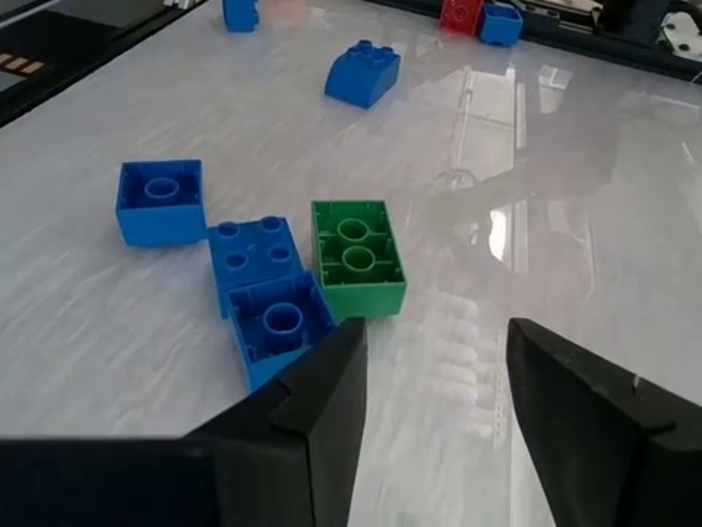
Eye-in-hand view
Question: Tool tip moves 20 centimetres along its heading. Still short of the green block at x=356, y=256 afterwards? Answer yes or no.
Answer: No

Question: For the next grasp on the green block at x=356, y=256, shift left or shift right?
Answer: Left

